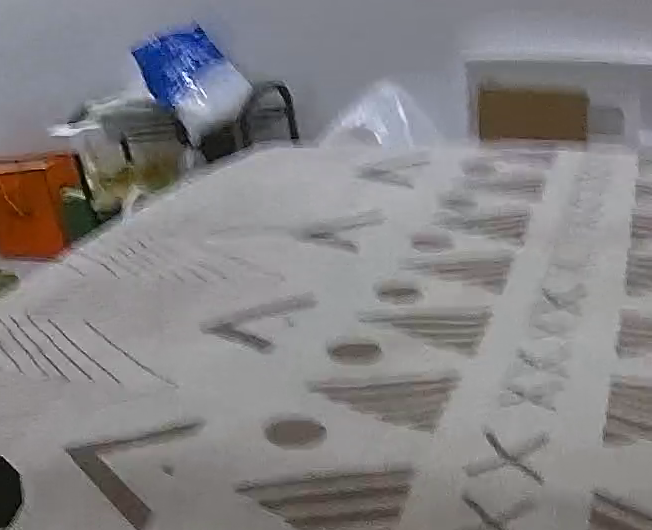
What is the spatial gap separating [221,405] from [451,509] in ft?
0.29

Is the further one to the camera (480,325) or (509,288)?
(509,288)

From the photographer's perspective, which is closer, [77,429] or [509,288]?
[77,429]

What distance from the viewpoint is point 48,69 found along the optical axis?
2.18 m

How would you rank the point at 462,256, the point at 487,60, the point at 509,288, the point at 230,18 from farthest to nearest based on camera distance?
the point at 230,18
the point at 487,60
the point at 462,256
the point at 509,288

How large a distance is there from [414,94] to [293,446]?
157.7 cm

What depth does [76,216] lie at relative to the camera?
216.4 centimetres

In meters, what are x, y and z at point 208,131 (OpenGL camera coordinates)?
(-0.286, 0.332, -1.793)

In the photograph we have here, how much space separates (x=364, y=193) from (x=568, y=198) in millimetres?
107

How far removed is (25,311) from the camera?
0.34m

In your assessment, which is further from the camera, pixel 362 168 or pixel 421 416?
pixel 362 168

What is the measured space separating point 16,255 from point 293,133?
1.15 m

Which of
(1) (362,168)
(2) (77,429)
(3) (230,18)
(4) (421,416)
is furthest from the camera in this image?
(3) (230,18)

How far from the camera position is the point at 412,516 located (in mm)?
177

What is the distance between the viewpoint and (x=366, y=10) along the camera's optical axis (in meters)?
1.67

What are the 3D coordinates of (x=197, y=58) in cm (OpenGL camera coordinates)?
(-32.3, 52.9, -182.0)

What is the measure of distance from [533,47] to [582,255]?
1.37 meters

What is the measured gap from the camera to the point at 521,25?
4.995ft

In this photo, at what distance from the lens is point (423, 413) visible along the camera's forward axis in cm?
21.1

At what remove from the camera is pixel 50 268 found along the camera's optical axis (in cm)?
38.9

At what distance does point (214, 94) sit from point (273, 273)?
152.8cm

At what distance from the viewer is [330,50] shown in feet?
5.77

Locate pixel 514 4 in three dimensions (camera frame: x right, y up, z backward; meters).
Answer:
(0.391, 0.575, -1.509)
